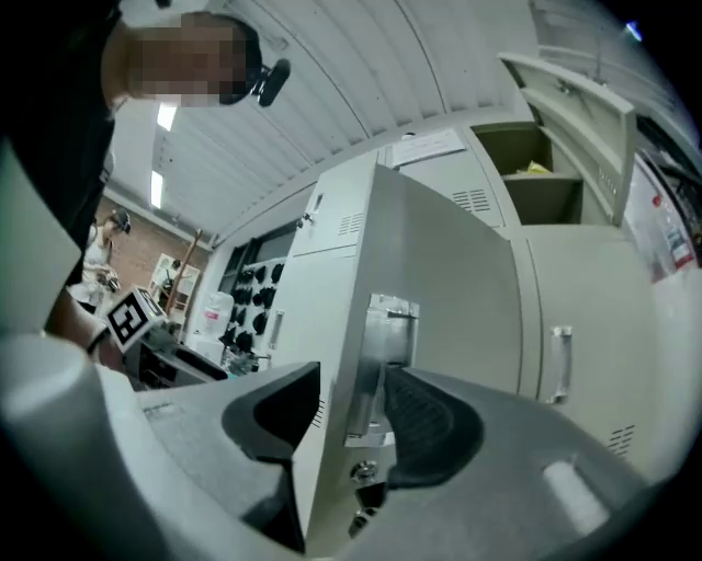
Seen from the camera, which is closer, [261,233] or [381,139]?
[381,139]

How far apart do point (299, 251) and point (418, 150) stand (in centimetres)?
48.3

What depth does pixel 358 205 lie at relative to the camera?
0.442 metres

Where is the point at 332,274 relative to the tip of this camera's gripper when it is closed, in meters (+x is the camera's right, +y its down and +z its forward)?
(-0.040, -0.071, 0.286)

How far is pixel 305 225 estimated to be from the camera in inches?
21.73

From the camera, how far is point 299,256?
1.621 feet

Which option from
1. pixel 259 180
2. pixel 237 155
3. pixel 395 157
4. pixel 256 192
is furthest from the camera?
pixel 256 192

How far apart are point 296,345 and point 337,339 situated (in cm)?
11.7

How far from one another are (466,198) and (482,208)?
0.041 meters

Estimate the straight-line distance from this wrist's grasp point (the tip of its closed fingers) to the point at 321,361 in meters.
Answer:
0.243

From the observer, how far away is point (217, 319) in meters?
1.354

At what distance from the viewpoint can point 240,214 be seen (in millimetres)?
2686

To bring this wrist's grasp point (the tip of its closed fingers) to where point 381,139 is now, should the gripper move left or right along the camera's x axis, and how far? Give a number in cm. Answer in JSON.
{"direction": "right", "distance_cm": 26.4}

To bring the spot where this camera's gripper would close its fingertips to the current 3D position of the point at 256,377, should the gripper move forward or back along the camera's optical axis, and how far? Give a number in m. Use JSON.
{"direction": "back", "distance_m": 0.032}

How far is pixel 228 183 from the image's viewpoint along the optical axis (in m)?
1.951

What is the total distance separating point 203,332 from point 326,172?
1755 millimetres

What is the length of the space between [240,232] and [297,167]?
6.418 feet

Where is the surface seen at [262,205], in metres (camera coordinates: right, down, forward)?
(-1.379, -1.180, 2.226)

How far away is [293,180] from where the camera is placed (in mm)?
1872

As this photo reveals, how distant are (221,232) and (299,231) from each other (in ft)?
14.351

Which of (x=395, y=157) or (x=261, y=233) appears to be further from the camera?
(x=261, y=233)

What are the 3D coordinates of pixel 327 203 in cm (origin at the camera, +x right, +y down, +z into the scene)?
(-8.7, -27.2, 53.3)

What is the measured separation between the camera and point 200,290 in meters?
3.154

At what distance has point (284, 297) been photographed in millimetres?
456

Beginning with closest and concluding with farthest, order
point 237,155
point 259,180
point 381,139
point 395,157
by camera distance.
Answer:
1. point 395,157
2. point 381,139
3. point 237,155
4. point 259,180

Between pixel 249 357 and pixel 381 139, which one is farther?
pixel 249 357

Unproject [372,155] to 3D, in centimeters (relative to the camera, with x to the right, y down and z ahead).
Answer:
(7.2, -46.8, 51.8)
